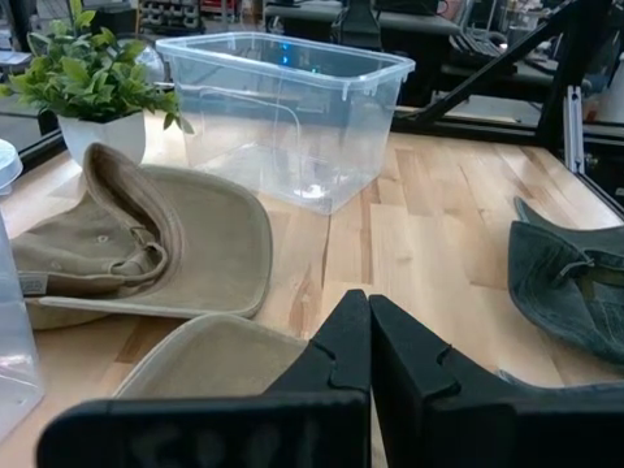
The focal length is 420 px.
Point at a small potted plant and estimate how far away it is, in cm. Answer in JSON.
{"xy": [83, 79], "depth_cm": 44.5}
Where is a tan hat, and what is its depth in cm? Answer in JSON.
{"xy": [157, 248], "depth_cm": 36.5}
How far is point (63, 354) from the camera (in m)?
0.287
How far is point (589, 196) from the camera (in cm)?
62.9
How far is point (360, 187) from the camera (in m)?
0.571
